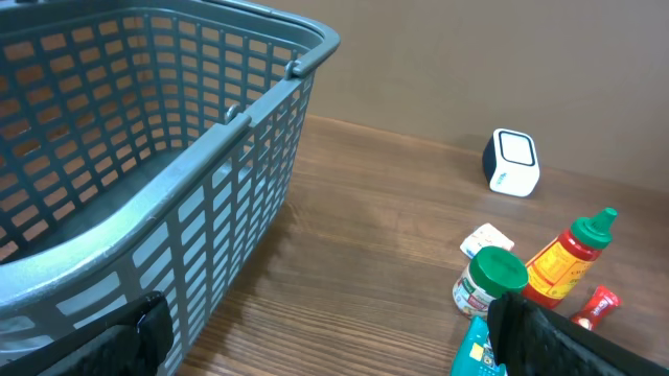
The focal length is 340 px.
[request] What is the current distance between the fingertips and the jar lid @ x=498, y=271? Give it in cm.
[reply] 39 centimeters
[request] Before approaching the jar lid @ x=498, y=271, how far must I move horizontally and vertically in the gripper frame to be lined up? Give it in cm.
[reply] right 20 centimeters, down 20 centimeters
